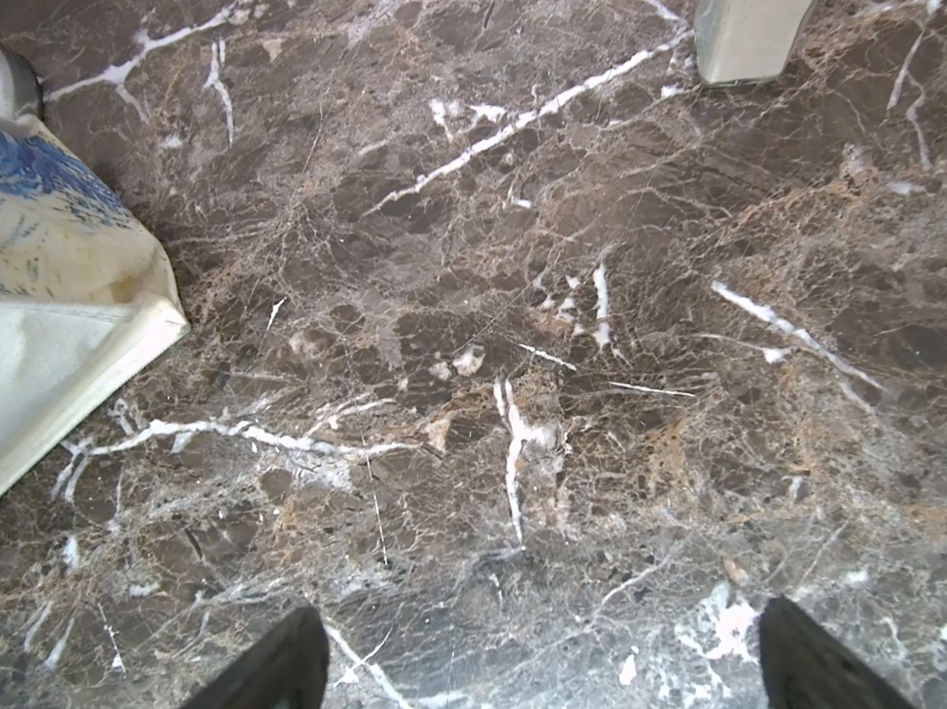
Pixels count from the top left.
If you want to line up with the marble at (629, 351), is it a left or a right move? Looks like right.
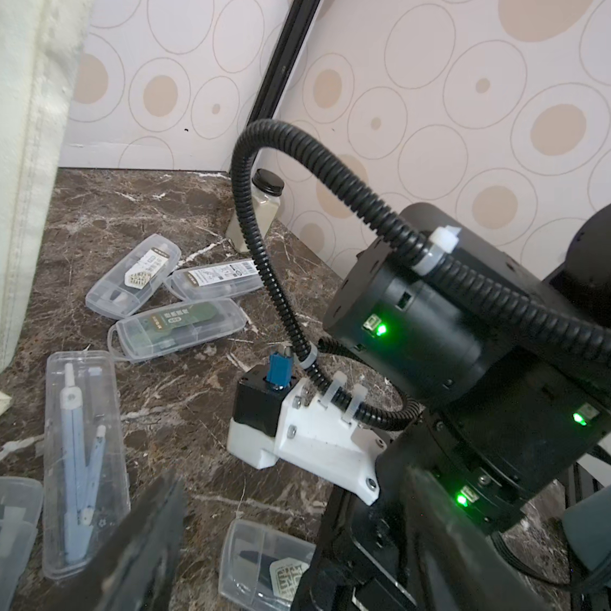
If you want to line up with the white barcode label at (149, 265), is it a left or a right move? Looks like left.
